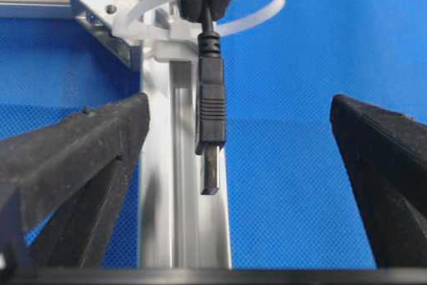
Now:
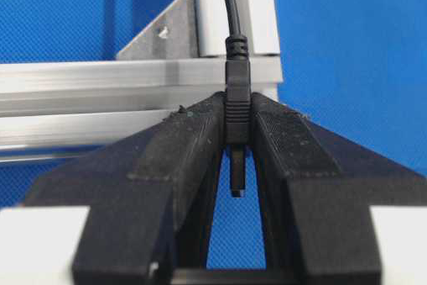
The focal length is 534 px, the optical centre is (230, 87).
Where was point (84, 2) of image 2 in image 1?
out of view
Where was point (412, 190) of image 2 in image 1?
on the gripper
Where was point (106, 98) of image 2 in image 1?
out of view
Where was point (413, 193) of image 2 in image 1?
on the gripper
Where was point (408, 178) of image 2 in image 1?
on the gripper
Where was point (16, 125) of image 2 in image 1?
out of view
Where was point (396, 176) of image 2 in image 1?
on the gripper
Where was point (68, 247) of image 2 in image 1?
out of view
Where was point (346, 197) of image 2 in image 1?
on the gripper
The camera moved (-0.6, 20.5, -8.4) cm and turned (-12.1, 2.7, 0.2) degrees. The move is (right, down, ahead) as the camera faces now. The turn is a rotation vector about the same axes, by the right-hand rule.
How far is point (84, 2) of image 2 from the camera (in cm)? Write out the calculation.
Same point in image 1: out of view, so can't triangulate
Estimated depth ≈ 22.0 cm
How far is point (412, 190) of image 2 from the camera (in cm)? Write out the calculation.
Same point in image 1: it moves with the camera, so can't triangulate
Estimated depth ≈ 7.2 cm
